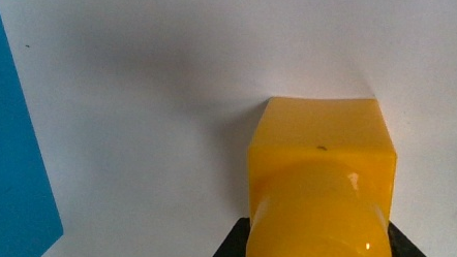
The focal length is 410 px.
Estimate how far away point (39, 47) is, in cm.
12.3
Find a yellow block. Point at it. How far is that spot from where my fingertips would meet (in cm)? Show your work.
Where the fingertips would meet: at (315, 233), depth ≈ 10.2 cm
Yellow block: at (321, 153), depth ≈ 8.5 cm
Ahead = object depth − fingertip depth = 8.5 − 10.2 = -1.7 cm
Right of the fingertips ≈ -0.1 cm
Down from the fingertips ≈ -2.0 cm
Total distance = √(ahead² + right² + down²) = √((-1.7)² + (-0.1)² + (-2.0)²) = 2.6 cm
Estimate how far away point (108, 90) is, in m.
0.126
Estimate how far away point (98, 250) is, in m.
0.155
